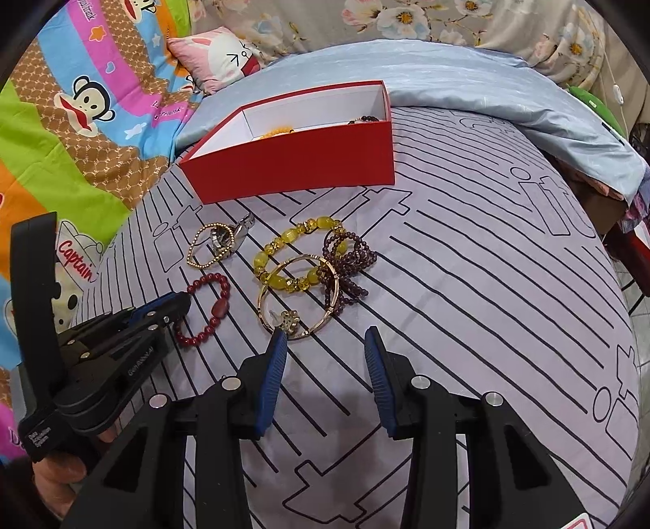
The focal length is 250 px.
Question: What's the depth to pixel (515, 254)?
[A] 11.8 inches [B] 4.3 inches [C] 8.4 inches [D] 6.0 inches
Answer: [D]

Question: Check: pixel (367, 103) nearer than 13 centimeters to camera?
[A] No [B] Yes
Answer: [A]

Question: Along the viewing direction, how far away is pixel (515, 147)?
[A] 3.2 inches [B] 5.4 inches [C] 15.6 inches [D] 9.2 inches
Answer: [D]

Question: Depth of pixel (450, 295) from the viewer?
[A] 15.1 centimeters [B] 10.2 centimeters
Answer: [A]

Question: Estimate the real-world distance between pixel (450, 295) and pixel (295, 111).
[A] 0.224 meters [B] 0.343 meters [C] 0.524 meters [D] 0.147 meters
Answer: [B]

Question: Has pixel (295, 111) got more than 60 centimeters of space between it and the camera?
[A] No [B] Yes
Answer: [A]

